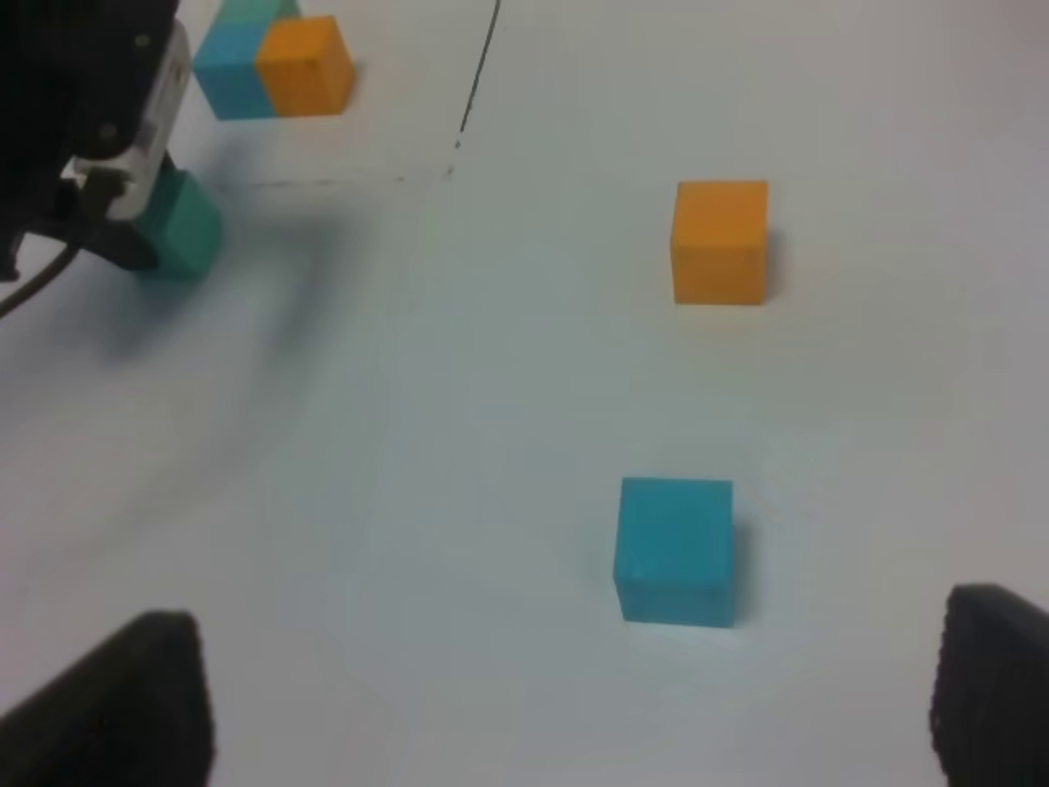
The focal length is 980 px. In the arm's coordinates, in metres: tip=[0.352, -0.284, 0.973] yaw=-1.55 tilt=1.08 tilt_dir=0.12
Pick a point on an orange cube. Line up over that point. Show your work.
Orange cube: pixel (720, 241)
Spot straight below the gripper: below the picture
Gap right in the picture ≈ 0.048 m
Gap up in the picture ≈ 0.274 m
Picture right, in the arm's axes = (cos(yaw), sin(yaw)) = (cos(-1.55), sin(-1.55)) = (0.021, -1.000)
Picture up, in the arm's axes = (-sin(yaw), cos(yaw)) = (1.000, 0.021)
Move = gap right × picture right + gap up × picture up = 0.048 × (0.021, -1.000) + 0.274 × (1.000, 0.021) = (0.275, -0.042) m
New position = tip + move = (0.352, -0.284) + (0.275, -0.042) = (0.627, -0.326) m
Distance to move = √(0.275² + (-0.042)²) = 0.278 m
Lined up to begin with (within 0.02 m)? 0.278 ≥ 0.02, so no
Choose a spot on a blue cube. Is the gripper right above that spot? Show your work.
Blue cube: pixel (672, 550)
Spot straight below the gripper: below the picture
Gap right in the picture ≈ 0.013 m
Gap up in the picture ≈ 0.129 m
Picture right, in the arm's axes = (cos(yaw), sin(yaw)) = (cos(-1.55), sin(-1.55)) = (0.021, -1.000)
Picture up, in the arm's axes = (-sin(yaw), cos(yaw)) = (1.000, 0.021)
Move = gap right × picture right + gap up × picture up = 0.013 × (0.021, -1.000) + 0.129 × (1.000, 0.021) = (0.129, -0.010) m
New position = tip + move = (0.352, -0.284) + (0.129, -0.010) = (0.481, -0.294) m
Distance to move = √(0.129² + (-0.010)²) = 0.129 m
Lined up (within 0.02 m)? 0.129 ≥ 0.02, so no
